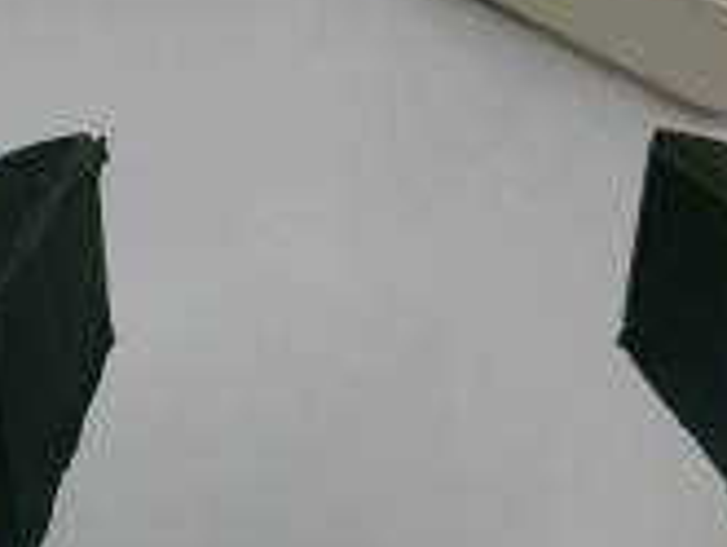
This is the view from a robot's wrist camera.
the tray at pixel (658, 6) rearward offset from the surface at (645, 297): 0.26 metres
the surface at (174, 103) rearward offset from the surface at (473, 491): 0.10 metres
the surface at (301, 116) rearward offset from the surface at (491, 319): 0.06 metres
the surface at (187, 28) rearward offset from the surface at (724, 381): 0.29 metres
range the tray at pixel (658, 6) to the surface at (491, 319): 0.15 metres
